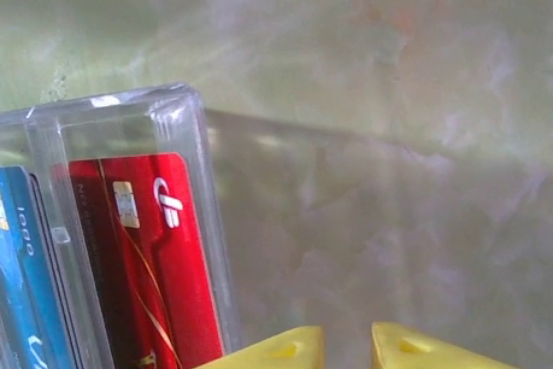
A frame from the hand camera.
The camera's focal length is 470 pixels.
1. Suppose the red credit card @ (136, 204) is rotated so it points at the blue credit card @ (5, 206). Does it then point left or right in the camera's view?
left
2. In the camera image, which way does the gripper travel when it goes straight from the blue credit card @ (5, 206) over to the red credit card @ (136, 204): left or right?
right
